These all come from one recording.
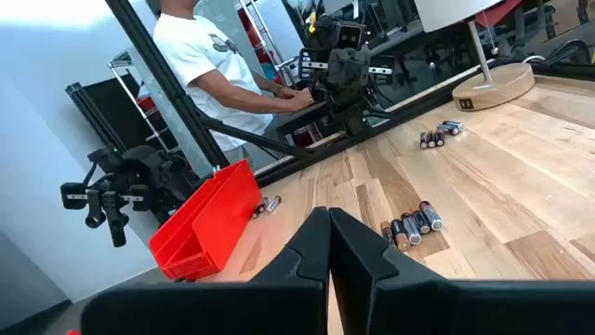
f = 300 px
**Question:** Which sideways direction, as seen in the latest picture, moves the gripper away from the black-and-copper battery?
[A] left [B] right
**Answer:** [A]

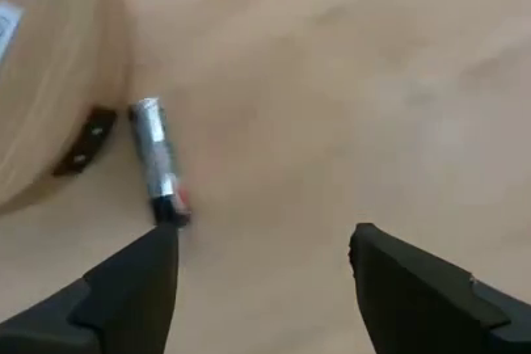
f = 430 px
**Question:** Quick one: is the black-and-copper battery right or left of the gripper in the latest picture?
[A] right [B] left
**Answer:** [B]

